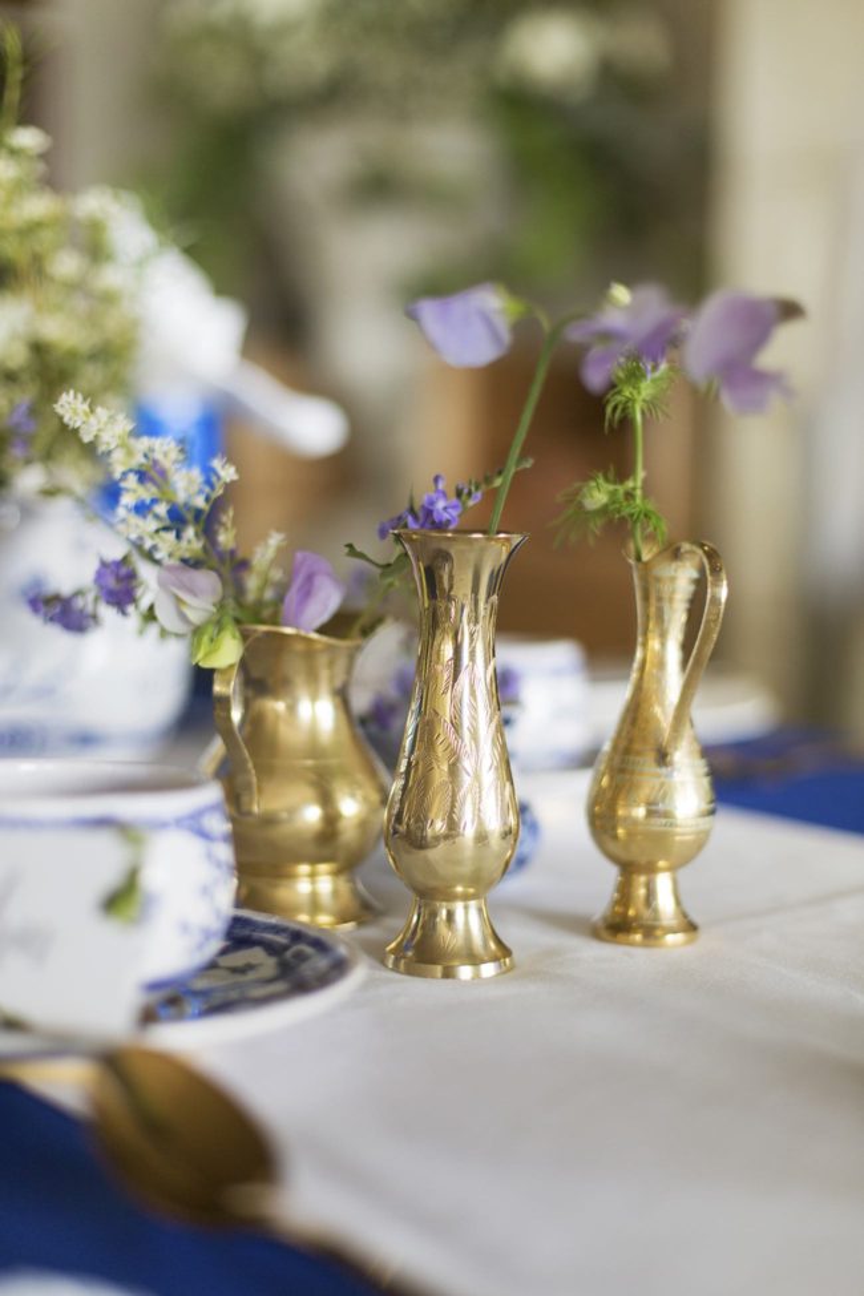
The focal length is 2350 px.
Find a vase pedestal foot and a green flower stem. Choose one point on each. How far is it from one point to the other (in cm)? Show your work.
Vase pedestal foot: pixel (309, 897), depth ≈ 66.6 cm
Green flower stem: pixel (528, 418), depth ≈ 61.9 cm
Offset in the image plane ≈ 14.4 cm
Depth offset = 66.6 - 61.9 = 4.7 cm
Straight-line distance = sqrt(offset in the image plane^2 + depth offset^2) = sqrt(14.4^2 + 4.7^2) = 15.1 cm
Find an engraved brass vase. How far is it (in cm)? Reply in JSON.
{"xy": [452, 766], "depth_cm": 60.5}
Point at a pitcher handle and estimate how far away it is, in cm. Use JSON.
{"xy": [702, 636], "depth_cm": 62.7}
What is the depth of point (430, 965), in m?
0.611
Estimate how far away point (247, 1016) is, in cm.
53.9
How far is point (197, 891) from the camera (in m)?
0.543
